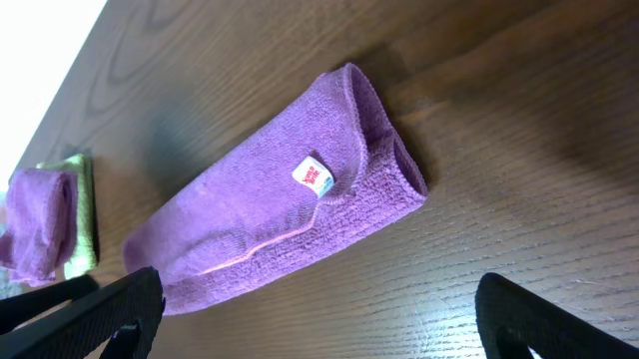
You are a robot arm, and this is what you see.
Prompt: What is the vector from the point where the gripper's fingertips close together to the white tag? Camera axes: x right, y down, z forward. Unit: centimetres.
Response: (-0.3, -3.7, 10.2)

